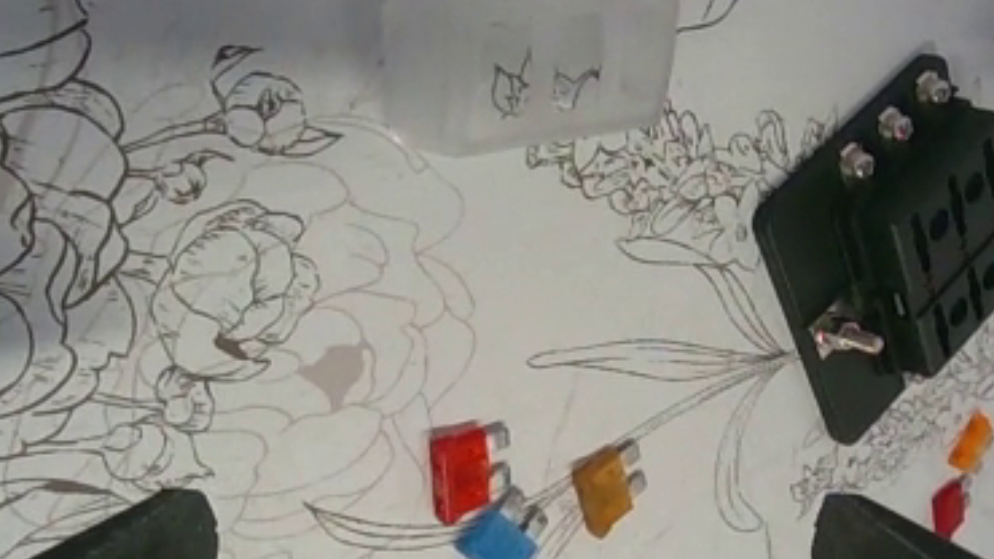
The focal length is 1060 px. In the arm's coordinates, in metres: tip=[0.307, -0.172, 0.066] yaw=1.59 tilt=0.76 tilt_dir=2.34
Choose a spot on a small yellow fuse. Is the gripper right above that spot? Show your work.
Small yellow fuse: pixel (605, 482)
Going straight down, the gripper lands at: (298, 381)
Offset right in the picture ~ 0.073 m
Offset up in the picture ~ -0.042 m
Picture right, in the arm's axes = (cos(yaw), sin(yaw)) = (cos(1.59), sin(1.59)) = (-0.019, 1.000)
Picture up, in the arm's axes = (-sin(yaw), cos(yaw)) = (-1.000, -0.019)
Move = offset right * picture right + offset up * picture up = 0.073 * (-0.019, 1.000) + (-0.042) * (-1.000, -0.019) = (0.041, 0.074) m
New position = tip + move = (0.307, -0.172) + (0.041, 0.074) = (0.348, -0.098) m
Length of the move = sqrt(0.041**2 + 0.074**2) = 0.085 m
Lined up (within 0.02 m)? 0.085 >= 0.02, so no
